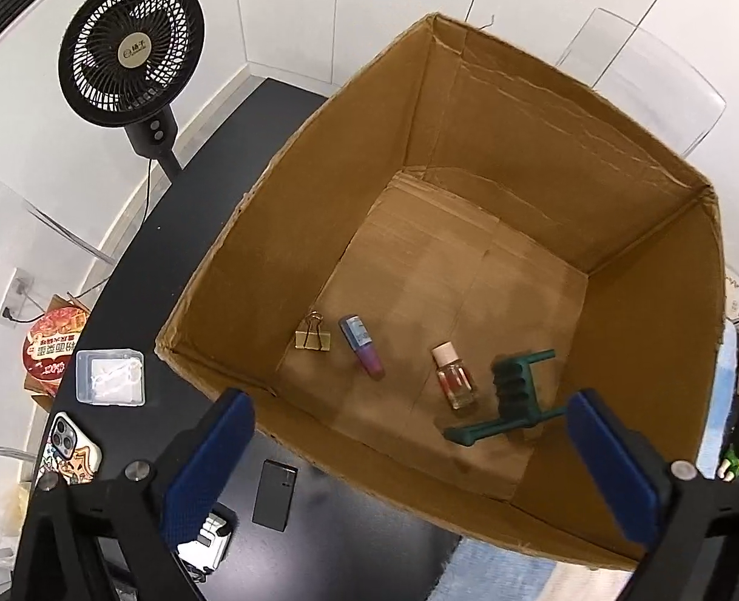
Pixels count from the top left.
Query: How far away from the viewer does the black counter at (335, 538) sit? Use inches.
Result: Close to 12.2 in.
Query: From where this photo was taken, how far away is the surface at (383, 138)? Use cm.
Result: Around 29.7 cm.
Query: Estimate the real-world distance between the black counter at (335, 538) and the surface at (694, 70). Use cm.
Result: Straight line: 110.7 cm.
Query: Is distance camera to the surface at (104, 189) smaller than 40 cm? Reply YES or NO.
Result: NO
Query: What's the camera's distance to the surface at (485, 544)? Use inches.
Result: It's 12.1 in away.
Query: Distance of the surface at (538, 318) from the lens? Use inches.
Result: 14.5 in.
